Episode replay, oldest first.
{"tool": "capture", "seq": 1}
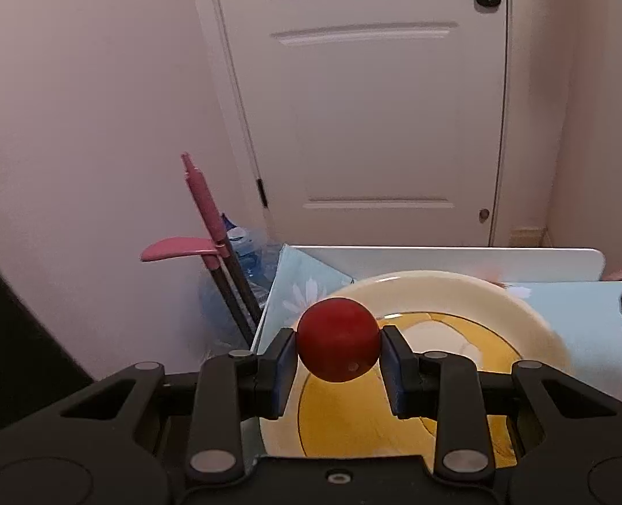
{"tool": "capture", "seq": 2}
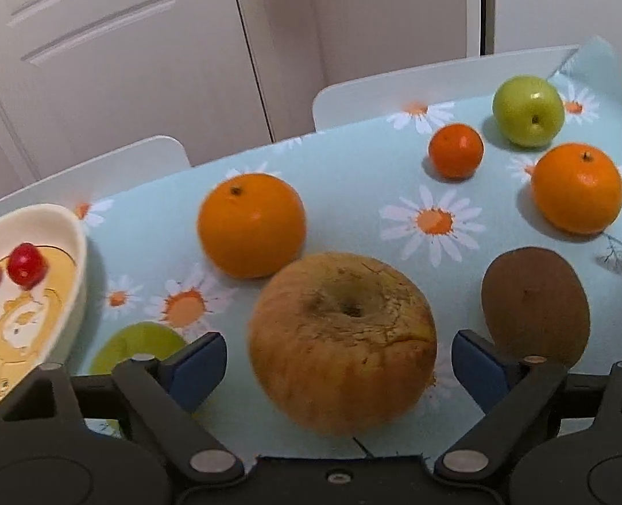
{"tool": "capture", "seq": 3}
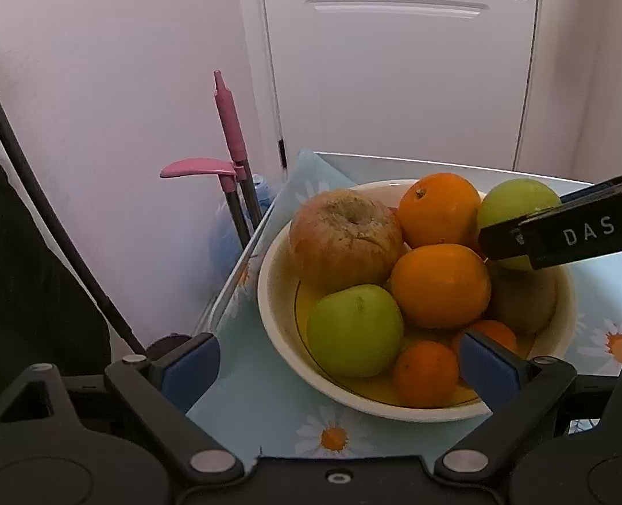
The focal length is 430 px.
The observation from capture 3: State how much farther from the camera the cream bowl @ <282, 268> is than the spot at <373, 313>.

Close to 6.9 cm.

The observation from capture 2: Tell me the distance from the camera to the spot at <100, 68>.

Roughly 100.9 cm from the viewpoint.

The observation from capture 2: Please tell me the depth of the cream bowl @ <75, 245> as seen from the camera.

25.6 cm or so.

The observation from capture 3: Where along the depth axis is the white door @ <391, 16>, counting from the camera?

It's about 102.4 cm away.

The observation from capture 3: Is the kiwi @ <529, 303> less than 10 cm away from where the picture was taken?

no

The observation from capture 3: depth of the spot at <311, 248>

24.9 cm, roughly.

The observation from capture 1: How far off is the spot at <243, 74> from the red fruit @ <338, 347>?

That's roughly 117.5 cm.

